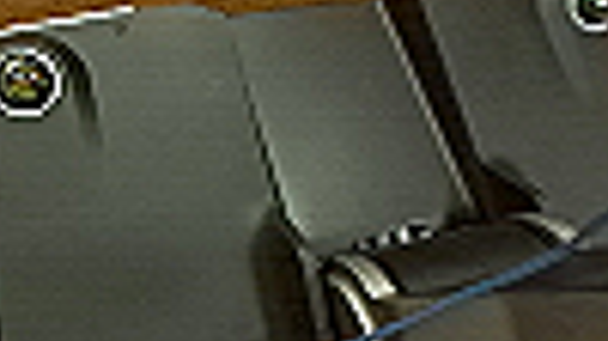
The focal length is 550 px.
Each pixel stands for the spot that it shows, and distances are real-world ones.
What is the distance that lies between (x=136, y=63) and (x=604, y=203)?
45.0cm

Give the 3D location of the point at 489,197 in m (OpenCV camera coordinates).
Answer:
(0.166, 0.026, 0.523)

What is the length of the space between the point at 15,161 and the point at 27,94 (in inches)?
2.05

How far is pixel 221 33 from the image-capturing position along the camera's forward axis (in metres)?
0.476

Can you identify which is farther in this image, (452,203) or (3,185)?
(452,203)

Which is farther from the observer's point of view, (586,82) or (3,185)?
(586,82)

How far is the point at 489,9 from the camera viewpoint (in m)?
0.578

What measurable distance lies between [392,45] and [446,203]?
168 mm

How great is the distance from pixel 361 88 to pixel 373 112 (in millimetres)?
27

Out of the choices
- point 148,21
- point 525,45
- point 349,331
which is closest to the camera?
point 349,331

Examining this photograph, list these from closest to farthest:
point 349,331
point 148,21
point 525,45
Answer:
point 349,331, point 148,21, point 525,45

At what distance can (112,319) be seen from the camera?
38.2 centimetres

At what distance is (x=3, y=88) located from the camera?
0.396 m

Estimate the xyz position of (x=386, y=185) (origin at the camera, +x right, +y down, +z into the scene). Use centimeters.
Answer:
(7.2, 1.4, 51.2)

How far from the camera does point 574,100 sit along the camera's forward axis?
578mm

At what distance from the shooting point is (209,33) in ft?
1.553

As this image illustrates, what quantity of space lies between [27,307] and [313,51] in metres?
0.343

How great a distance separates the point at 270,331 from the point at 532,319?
19.6 centimetres

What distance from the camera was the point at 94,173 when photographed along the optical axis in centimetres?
41.0

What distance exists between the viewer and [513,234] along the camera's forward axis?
1.346ft

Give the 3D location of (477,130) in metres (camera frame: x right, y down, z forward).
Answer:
(0.156, -0.035, 0.531)

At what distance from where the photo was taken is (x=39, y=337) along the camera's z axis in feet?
1.192

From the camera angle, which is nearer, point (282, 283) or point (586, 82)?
point (282, 283)
